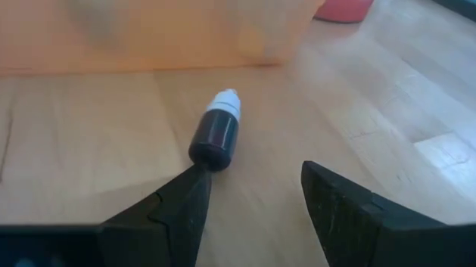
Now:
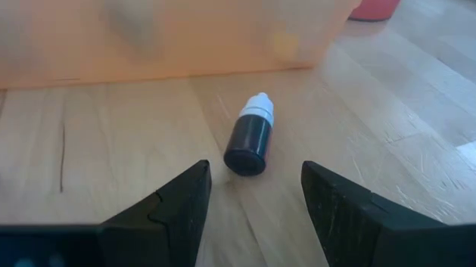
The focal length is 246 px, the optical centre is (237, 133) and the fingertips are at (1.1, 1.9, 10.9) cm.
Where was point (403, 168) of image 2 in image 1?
[361, 162]
